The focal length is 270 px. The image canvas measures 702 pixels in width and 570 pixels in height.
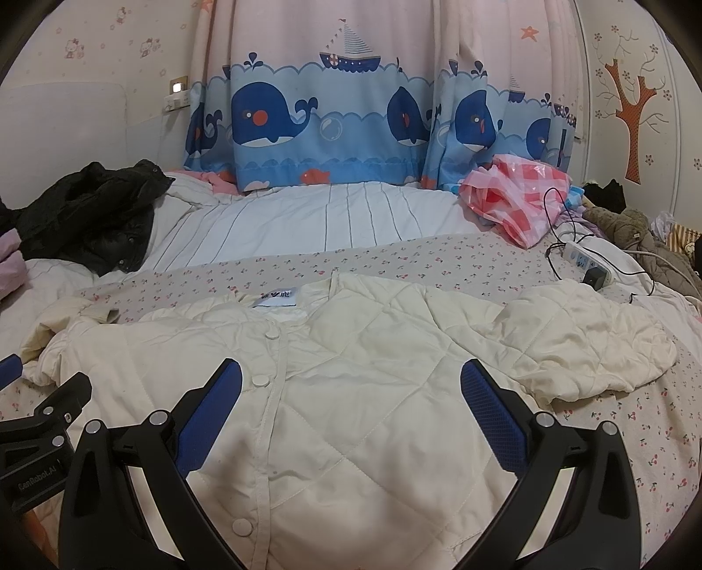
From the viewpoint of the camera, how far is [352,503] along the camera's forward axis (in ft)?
0.49

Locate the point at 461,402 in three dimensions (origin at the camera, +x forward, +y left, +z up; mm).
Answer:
(206, -100, -102)

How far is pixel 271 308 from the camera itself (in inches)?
14.72

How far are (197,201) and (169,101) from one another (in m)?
0.59

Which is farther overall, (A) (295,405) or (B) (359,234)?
(B) (359,234)

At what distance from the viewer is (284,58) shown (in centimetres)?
67.2

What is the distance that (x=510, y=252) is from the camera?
54.0cm

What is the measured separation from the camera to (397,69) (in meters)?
0.73

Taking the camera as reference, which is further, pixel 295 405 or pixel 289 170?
pixel 289 170

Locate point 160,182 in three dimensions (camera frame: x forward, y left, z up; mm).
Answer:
(618, 555, 307)

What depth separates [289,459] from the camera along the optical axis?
0.552 feet

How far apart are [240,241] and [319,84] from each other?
0.62m

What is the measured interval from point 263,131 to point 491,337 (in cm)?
89.9

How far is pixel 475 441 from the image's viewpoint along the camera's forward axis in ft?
0.57

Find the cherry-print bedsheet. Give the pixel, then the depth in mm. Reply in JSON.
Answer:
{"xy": [439, 258], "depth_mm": 502}

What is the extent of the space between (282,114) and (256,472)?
3.169 ft

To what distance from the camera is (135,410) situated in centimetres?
15.9

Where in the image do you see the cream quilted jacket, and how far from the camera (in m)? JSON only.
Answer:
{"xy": [373, 373], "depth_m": 0.261}

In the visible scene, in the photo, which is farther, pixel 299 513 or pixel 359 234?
pixel 359 234
